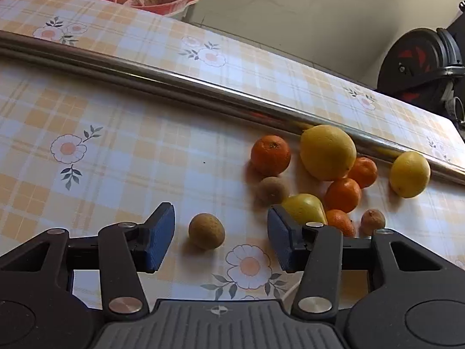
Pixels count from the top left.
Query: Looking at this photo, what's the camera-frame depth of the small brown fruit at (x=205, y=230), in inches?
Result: 8.9 inches
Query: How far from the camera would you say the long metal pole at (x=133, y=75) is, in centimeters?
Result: 31.1 centimeters
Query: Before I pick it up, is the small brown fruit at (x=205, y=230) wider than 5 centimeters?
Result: no
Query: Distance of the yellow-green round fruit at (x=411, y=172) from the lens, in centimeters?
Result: 33.8 centimeters
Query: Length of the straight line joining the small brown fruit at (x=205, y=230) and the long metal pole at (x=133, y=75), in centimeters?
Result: 17.2 centimeters
